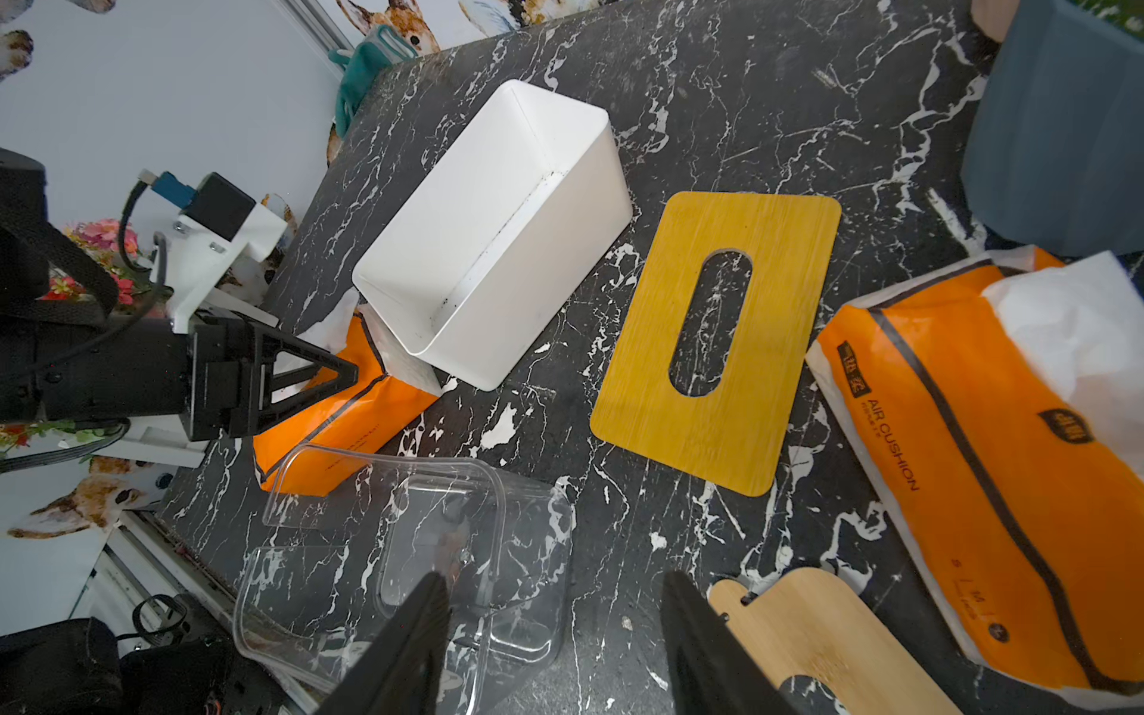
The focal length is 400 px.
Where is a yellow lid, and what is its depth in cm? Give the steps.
Pixel: (719, 341)
Edge pixels: (676, 468), (752, 194)
Span in the image = sqrt((752 - 676)^2 + (468 - 194)^2) = 284 px
Physical span ≈ 20.9 cm
Depth = focal length * physical span / span in the image = 400 * 20.9 / 284 = 29.4 cm
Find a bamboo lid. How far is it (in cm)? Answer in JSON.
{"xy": [823, 624], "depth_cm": 21.3}
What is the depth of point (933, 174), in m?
0.269
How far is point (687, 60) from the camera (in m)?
0.401
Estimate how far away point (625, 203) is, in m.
0.338
